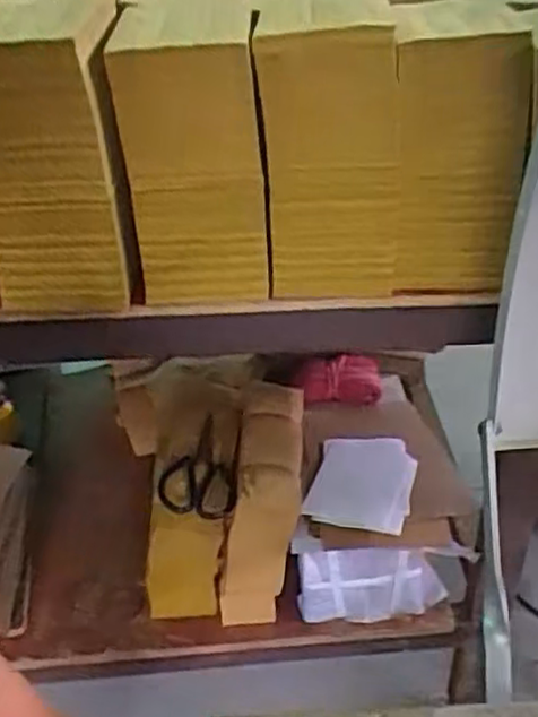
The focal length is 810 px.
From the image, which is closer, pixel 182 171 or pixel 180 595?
pixel 182 171

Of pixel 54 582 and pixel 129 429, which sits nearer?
pixel 54 582

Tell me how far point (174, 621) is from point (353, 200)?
62.2cm

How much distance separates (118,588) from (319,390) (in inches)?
15.65

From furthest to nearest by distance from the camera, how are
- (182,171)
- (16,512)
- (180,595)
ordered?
1. (16,512)
2. (180,595)
3. (182,171)

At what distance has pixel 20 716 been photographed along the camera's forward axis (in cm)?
36.9

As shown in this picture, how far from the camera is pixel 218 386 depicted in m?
1.160

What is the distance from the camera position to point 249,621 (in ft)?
3.444

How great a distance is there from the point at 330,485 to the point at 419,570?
0.163 meters

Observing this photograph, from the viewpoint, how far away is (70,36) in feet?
2.056

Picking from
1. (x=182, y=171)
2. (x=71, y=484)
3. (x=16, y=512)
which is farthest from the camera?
(x=71, y=484)

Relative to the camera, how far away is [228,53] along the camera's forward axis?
64.6cm

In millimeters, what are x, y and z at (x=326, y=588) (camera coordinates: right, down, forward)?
(74, 299, 1032)

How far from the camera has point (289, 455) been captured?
1.036m

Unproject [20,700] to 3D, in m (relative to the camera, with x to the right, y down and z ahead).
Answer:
(-0.115, 0.158, 0.372)

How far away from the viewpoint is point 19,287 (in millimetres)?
738

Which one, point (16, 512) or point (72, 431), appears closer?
point (16, 512)

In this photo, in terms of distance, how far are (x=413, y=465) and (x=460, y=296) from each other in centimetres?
34.0

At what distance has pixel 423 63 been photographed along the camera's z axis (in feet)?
2.263

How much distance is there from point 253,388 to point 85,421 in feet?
1.264

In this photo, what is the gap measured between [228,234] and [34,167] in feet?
0.546

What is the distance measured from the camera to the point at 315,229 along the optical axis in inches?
28.81

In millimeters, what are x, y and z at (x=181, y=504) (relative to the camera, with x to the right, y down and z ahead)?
(-107, 180, 990)
